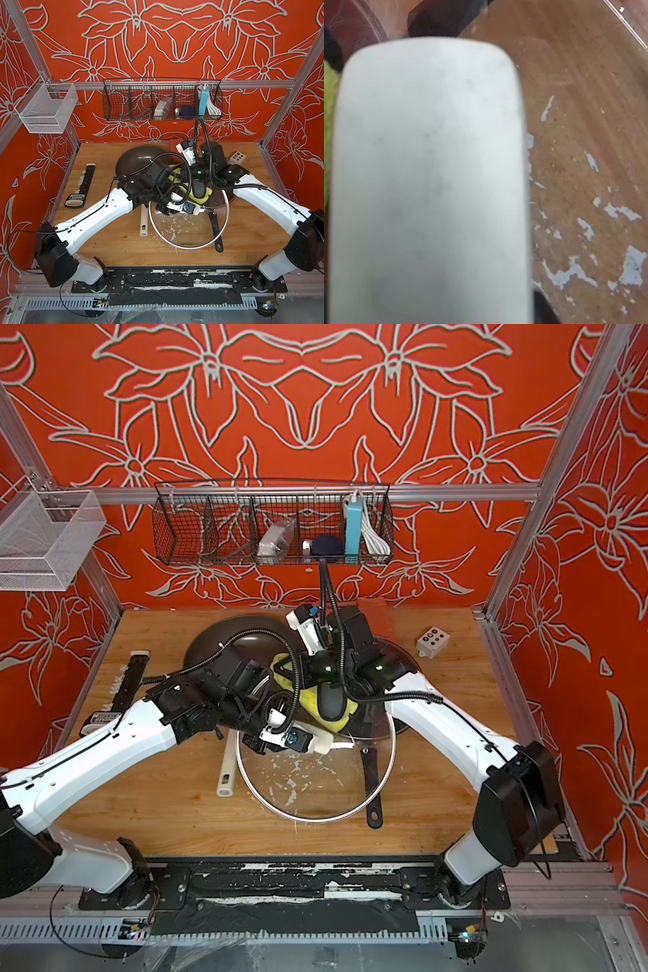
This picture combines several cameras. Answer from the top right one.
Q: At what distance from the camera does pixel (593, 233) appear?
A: around 0.301 m
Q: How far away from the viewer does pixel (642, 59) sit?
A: around 0.287 m
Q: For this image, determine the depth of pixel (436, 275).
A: around 0.077 m
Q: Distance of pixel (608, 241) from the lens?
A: around 0.297 m
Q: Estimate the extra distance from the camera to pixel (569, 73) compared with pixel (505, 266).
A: around 0.227 m
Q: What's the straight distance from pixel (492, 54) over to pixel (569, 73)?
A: around 0.237 m
